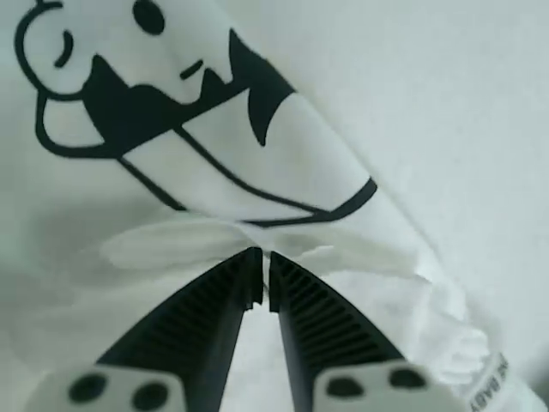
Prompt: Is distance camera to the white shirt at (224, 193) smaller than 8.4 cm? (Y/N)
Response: N

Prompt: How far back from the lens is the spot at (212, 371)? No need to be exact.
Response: ~9 cm

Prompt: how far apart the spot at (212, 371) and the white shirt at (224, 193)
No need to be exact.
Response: ~7 cm

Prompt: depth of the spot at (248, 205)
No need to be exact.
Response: ~14 cm

